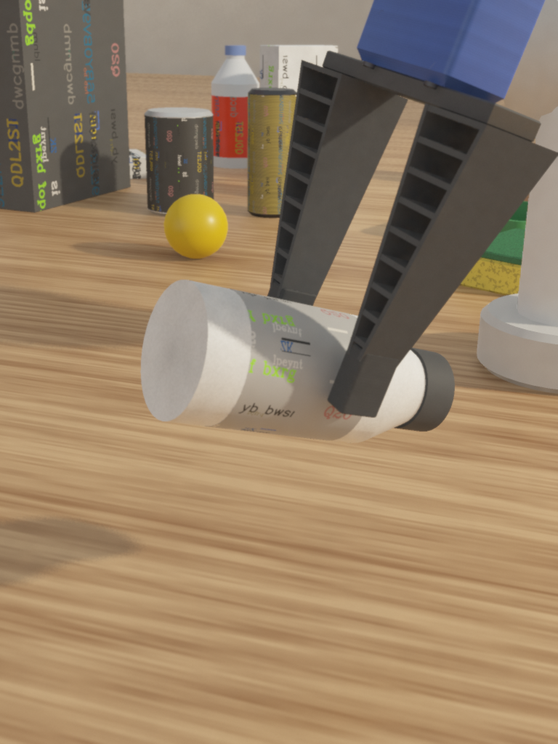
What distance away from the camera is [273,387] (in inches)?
11.20

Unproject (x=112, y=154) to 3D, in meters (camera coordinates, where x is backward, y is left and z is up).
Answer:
(-1.143, 0.205, 0.267)

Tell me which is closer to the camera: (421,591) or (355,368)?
(355,368)

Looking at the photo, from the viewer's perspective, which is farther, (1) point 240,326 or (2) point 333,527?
(2) point 333,527

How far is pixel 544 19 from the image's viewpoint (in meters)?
0.497

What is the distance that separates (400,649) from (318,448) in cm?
16.1

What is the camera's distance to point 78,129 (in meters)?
1.072

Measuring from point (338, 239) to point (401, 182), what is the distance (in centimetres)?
5.9

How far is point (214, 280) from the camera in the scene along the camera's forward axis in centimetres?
76.7

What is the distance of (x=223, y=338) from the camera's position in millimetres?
273

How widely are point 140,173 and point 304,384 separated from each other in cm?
102.1

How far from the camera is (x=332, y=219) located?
12.70 inches

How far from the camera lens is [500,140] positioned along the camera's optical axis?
0.808ft

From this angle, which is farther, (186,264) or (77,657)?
(186,264)

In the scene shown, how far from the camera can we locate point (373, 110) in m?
0.311

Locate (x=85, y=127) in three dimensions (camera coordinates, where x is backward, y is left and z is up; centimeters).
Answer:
(-108.4, 22.5, 28.5)

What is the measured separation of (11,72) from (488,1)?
0.826m
